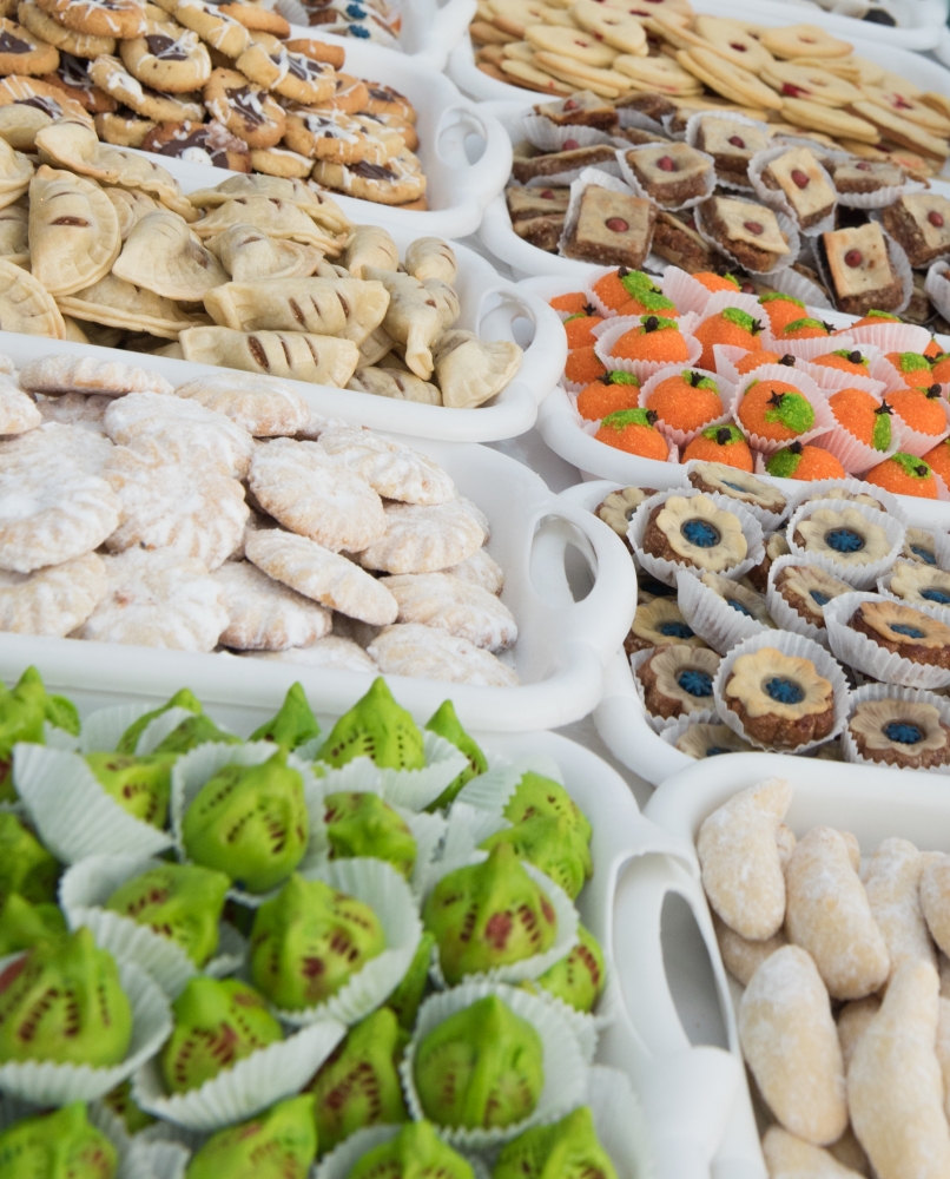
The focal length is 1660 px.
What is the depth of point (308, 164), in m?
0.907
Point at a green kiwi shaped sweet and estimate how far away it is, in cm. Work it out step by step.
Location: (250, 823)
Endpoints: (219, 870), (287, 752)
Size in the image = √((287 − 219)² + (870 − 752)²) = 136 px
True size ≈ 3.3 cm
Depth = focal length × true size / size in the image = 1660 × 3.3 / 136 = 40.3 cm
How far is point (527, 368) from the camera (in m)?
0.755
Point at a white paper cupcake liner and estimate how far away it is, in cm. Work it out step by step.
Location: (241, 1081)
Endpoints: (149, 1112), (344, 1034)
Size in the image = √((344 − 149)² + (1112 − 1034)²) = 210 px
True size ≈ 4.6 cm
Depth = focal length × true size / size in the image = 1660 × 4.6 / 210 = 36.4 cm
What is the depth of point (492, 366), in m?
0.739
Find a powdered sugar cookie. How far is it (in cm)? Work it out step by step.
Location: (321, 575)
Endpoints: (245, 537), (396, 613)
Size in the image = √((396 − 245)² + (613 − 537)²) = 169 px
True size ≈ 5.6 cm
Depth = focal length × true size / size in the image = 1660 × 5.6 / 169 = 55.0 cm
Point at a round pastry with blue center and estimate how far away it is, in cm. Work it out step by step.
Location: (780, 698)
Endpoints: (731, 671), (831, 729)
Size in the image = √((831 − 731)² + (729 − 671)²) = 116 px
True size ≈ 4.0 cm
Depth = focal length × true size / size in the image = 1660 × 4.0 / 116 = 57.2 cm
